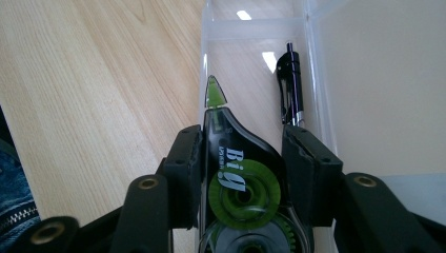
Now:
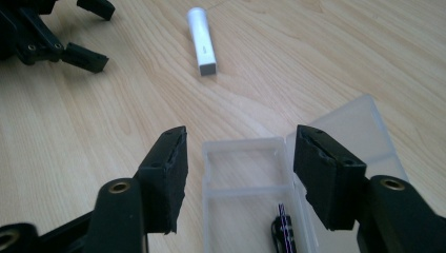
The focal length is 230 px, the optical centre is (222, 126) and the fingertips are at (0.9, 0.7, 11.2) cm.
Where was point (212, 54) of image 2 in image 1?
out of view
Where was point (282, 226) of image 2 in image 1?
[289, 61]
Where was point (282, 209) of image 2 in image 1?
[290, 47]
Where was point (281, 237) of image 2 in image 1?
[286, 73]
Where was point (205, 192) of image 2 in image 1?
[204, 32]
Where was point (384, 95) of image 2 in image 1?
out of view
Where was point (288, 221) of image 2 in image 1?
[296, 58]
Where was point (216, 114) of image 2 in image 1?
out of view
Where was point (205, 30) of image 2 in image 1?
out of view
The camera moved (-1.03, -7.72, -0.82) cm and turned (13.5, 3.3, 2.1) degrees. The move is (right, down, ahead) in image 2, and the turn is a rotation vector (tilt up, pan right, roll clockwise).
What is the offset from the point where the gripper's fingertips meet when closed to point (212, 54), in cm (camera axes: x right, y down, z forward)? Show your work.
Same point in image 1: out of view, so can't triangulate
Estimated depth ~ 24.6 cm
Right of the camera = (x - centre x) * depth / focal length = (212 - 222) * 24.6 / 230 = -1.1 cm
Down from the camera = (y - centre y) * depth / focal length = (54 - 126) * 24.6 / 230 = -7.7 cm
From the fingertips = (right, down, depth) - fingertips = (-1.1, -7.7, 24.6) - (0.9, 0.7, 11.2) = (-2.0, -8.4, 13.4) cm
Between the fingers? no
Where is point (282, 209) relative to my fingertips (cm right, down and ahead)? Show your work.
Same point in image 1: (290, 47)
Lens distortion: small
With the camera's turn undone = (290, 47) rotated by (-13.5, -3.3, -2.1) degrees = (271, 103)
Shift in y = 103 - 209 = -106 px
Pixels from centre = 103 - 126 = -23 px
Depth = (focal length * move down - pixels from centre * move ahead) / shift = (230 * (-7.72) - (-23) * (-0.82)) / (-106) = (-1775.6 - 18.86) / (-106) = -1794.46 / (-106) = 16.9 cm
Right of the camera = (x - centre x) * depth / focal length = (282 - 222) * 16.9 / 230 = 4.4 cm
Down from the camera = (y - centre y) * depth / focal length = (209 - 126) * 16.9 / 230 = 6.1 cm
From the fingertips = (right, down, depth) - fingertips = (4.4, 6.1, 16.9) - (0.9, 0.7, 11.2) = (3.5, 5.4, 5.7) cm
Between the fingers? no
